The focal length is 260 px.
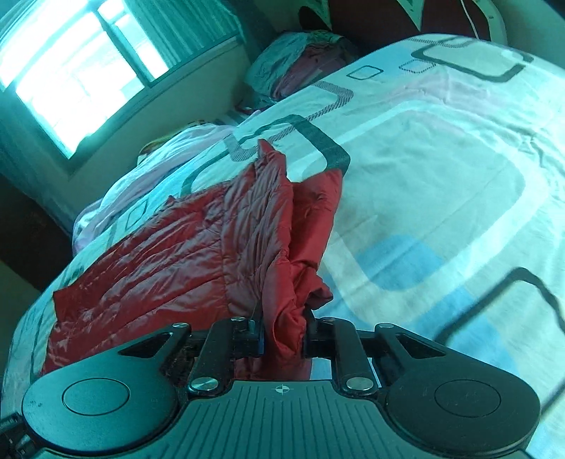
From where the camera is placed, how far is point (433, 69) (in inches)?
13.88

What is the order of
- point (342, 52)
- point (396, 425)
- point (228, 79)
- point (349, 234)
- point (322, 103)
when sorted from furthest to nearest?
point (228, 79)
point (342, 52)
point (322, 103)
point (349, 234)
point (396, 425)

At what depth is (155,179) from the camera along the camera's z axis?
2.038 ft

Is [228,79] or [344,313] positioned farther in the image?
[228,79]

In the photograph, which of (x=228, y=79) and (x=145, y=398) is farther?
(x=228, y=79)

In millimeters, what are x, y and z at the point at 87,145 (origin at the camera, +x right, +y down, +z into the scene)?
(-1352, -675, 1327)

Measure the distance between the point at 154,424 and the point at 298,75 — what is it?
127.8 cm

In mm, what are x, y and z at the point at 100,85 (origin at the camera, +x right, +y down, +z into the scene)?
(-1264, -1093, 1224)

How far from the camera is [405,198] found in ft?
0.754

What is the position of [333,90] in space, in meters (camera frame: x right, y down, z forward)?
(0.095, -0.295, 0.437)

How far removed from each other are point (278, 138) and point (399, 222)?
0.265 meters

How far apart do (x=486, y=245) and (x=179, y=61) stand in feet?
6.330

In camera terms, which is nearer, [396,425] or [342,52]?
[396,425]

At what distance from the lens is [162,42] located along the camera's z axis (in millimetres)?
1226

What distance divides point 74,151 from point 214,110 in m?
1.066

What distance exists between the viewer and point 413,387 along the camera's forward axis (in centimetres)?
5.2

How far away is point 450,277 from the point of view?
0.169 m

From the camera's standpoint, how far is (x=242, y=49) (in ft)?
4.518

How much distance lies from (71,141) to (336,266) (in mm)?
2086

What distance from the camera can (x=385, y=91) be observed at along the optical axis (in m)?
0.362

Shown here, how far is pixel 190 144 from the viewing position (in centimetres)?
67.2

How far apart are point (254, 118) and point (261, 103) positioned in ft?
2.835

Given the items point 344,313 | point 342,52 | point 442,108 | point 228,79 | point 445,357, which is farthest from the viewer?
point 228,79
